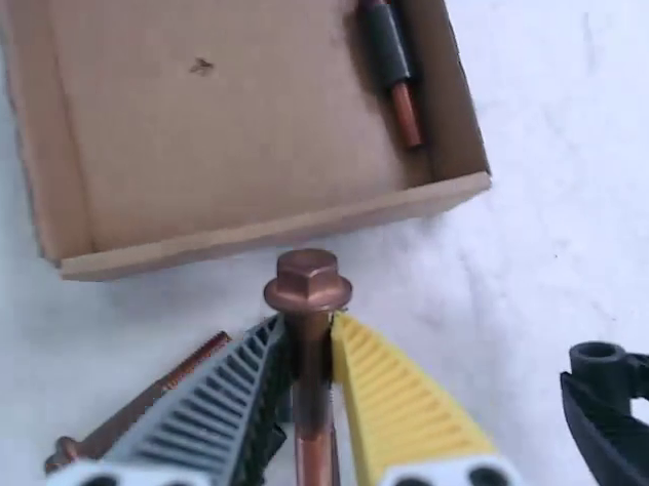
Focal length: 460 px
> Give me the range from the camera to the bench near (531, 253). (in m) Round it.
Roughly 0.22 m.
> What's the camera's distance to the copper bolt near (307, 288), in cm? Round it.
Roughly 11 cm.
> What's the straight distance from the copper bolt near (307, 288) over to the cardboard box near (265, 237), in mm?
Roughly 57 mm.
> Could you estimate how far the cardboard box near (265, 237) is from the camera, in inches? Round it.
Roughly 6 in.
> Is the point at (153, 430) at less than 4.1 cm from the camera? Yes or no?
No.
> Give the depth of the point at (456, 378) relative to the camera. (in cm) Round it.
Roughly 20 cm.
